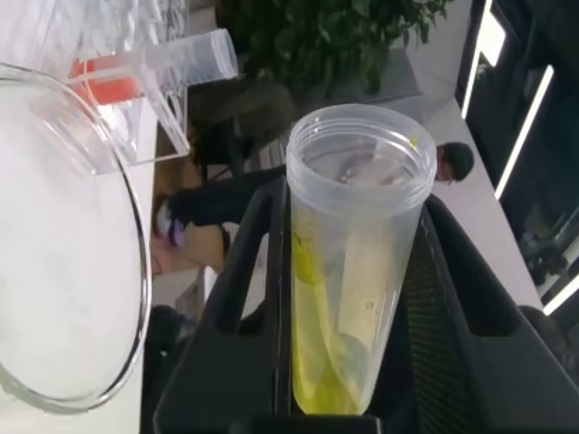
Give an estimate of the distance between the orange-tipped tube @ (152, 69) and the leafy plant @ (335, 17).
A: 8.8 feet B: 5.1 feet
A
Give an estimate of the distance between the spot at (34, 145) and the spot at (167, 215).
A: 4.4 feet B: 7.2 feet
B
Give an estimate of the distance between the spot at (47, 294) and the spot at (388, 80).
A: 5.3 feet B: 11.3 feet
B
